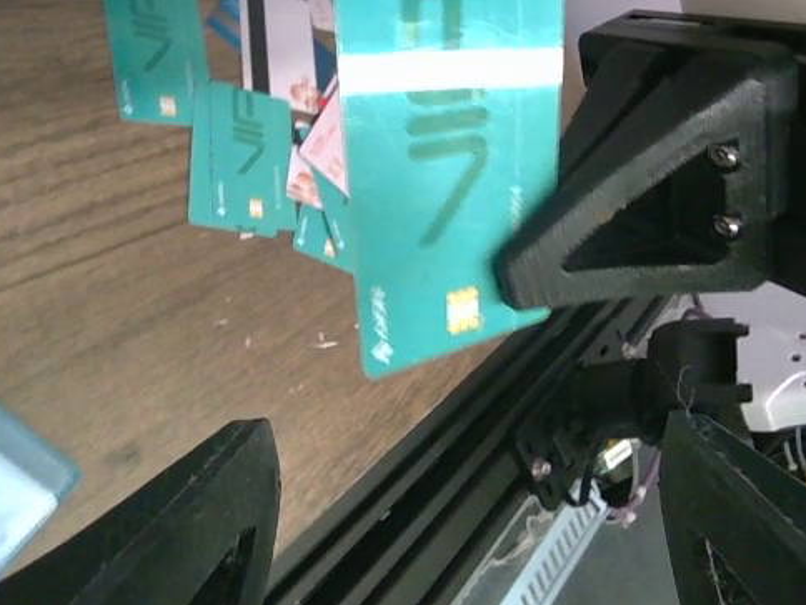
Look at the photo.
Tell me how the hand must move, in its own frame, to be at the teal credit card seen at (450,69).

Left: 0.4 cm, then up: 4.2 cm, then forward: 6.5 cm

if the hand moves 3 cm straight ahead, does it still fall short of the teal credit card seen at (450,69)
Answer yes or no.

Yes

